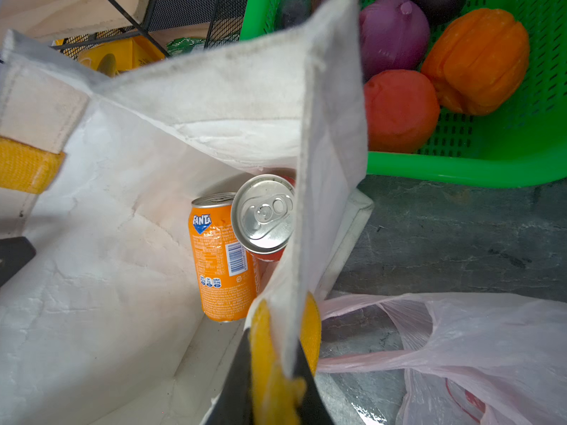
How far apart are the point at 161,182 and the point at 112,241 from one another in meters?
0.069

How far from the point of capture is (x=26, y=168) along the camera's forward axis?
0.395 ft

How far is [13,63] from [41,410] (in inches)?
9.33

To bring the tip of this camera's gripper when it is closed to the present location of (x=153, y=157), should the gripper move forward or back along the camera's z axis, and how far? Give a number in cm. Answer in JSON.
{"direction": "forward", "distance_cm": 7.0}

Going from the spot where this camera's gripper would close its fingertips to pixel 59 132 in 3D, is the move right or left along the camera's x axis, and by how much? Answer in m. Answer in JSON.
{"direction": "left", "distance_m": 0.111}

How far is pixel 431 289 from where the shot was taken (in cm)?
23.7

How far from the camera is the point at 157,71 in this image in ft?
0.259

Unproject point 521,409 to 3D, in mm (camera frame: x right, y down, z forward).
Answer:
(185, 145, 206)

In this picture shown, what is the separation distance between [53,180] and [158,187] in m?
0.070

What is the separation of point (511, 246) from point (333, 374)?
7.76 inches

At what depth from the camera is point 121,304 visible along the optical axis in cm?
22.5

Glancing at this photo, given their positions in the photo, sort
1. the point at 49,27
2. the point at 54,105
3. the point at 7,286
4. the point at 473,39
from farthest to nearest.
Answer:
the point at 49,27 > the point at 473,39 > the point at 7,286 > the point at 54,105

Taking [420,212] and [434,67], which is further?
[420,212]

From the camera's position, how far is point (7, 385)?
0.158m

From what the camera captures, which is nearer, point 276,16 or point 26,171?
point 26,171

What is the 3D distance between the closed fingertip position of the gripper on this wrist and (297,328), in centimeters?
2.9

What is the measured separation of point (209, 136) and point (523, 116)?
23.1cm

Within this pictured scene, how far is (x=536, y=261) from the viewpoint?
218mm

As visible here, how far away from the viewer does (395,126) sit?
0.664 ft

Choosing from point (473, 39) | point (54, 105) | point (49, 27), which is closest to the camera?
point (54, 105)

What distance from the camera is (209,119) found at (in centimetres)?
10.0

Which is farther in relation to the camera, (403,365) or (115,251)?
(403,365)

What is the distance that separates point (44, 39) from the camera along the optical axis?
8.90 inches

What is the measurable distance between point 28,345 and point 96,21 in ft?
0.827

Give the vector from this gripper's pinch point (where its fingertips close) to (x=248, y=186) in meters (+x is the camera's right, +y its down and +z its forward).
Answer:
(-0.019, -0.066, 0.082)

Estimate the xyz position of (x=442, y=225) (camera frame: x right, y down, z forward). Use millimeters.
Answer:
(151, 11, 241)

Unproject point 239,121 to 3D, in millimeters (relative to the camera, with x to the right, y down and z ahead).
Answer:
(-18, -34, 92)
